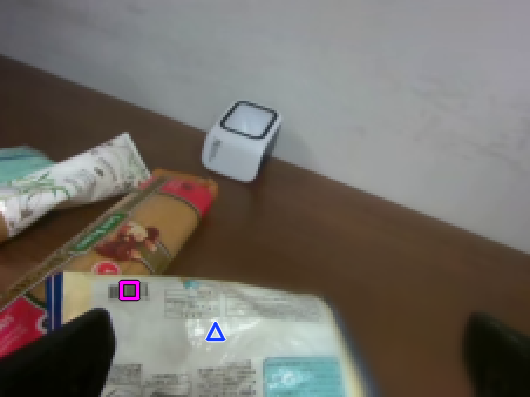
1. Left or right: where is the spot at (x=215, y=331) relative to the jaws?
left
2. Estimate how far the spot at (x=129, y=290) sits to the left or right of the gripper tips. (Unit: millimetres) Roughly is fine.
111 left
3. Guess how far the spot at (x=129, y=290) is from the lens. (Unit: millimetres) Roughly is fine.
248
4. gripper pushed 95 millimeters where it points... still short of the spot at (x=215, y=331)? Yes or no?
Yes.
